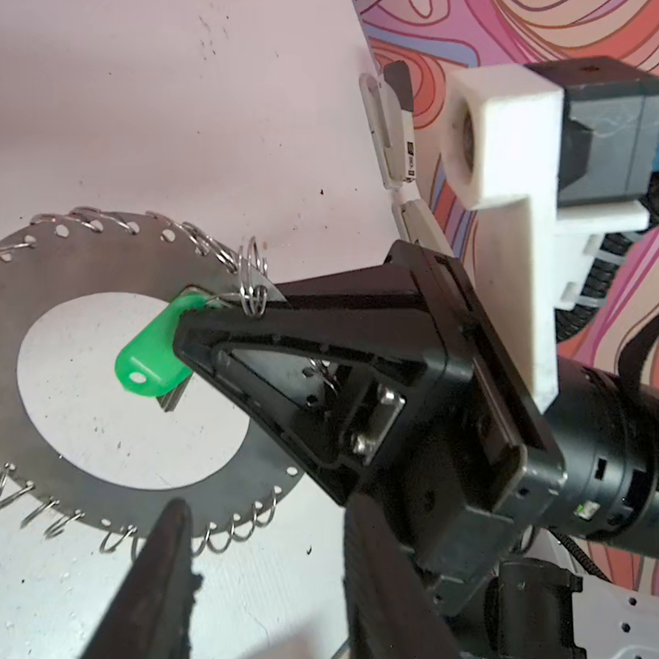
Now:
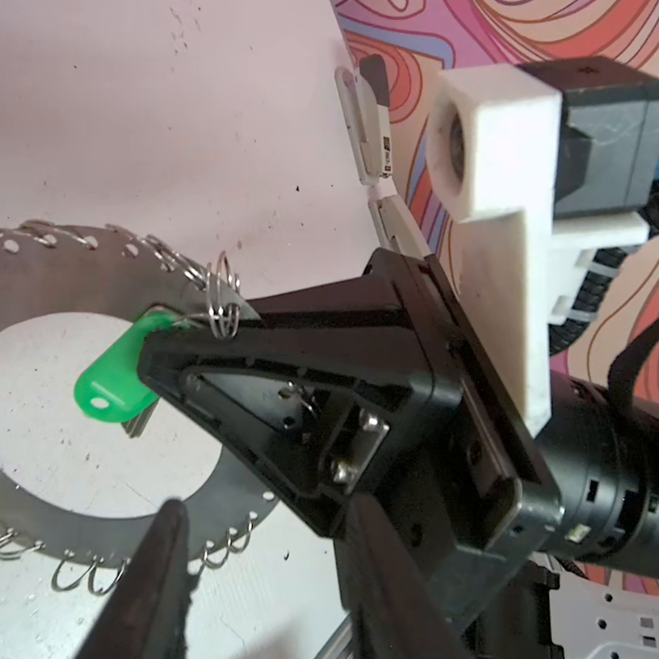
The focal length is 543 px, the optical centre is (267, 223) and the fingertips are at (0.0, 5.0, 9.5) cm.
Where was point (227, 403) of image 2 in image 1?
[254, 379]
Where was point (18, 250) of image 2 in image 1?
[68, 235]
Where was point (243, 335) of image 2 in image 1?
[270, 314]
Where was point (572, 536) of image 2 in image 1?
[582, 513]
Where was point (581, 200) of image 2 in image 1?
[583, 189]
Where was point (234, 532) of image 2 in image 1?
[259, 506]
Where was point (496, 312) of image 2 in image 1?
[506, 295]
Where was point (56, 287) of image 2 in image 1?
[101, 268]
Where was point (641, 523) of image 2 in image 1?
[649, 502]
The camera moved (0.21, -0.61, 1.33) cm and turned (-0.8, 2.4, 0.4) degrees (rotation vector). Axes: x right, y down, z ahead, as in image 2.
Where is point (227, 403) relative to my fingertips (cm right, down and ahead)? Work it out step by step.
In image 1: (254, 379)
Lens distortion: small
Corrected for the turn = (254, 379) rotated by (0.8, -2.4, -0.4) degrees = (232, 371)
Shift in y = 371 − 403 = -32 px
Pixels from centre = 371 − 223 = 148 px
Depth = (focal length × move down − pixels from centre × move ahead) / shift = (543 × (-0.61) − 148 × 1.33) / (-32) = (-331.23 − 196.84) / (-32) = -528.07 / (-32) = 16.5 cm
Right of the camera ≈ -1.2 cm
Down from the camera ≈ 5.1 cm
From the fingertips = (right, down, depth) − fingertips = (-1.2, 5.1, 16.5) − (0.0, 5.0, 9.5) = (-1.2, 0.1, 7.0) cm
Is that point where the fingertips would close? no
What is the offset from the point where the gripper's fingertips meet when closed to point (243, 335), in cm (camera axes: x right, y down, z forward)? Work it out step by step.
In image 1: (270, 314)
Lens distortion: small
Corrected for the turn = (270, 314) rotated by (0.8, -2.4, -0.4) degrees = (248, 306)
Shift in y = 306 − 335 = -29 px
Pixels from centre = 306 − 223 = 83 px
Depth = (focal length × move down − pixels from centre × move ahead) / shift = (543 × (-0.61) − 83 × 1.33) / (-29) = (-331.23 − 110.39) / (-29) = -441.62 / (-29) = 15.2 cm
Right of the camera ≈ -0.7 cm
Down from the camera ≈ 2.9 cm
From the fingertips = (right, down, depth) − fingertips = (-0.7, 2.9, 15.2) − (0.0, 5.0, 9.5) = (-0.7, -2.1, 5.7) cm
Is that point where the fingertips would close? no
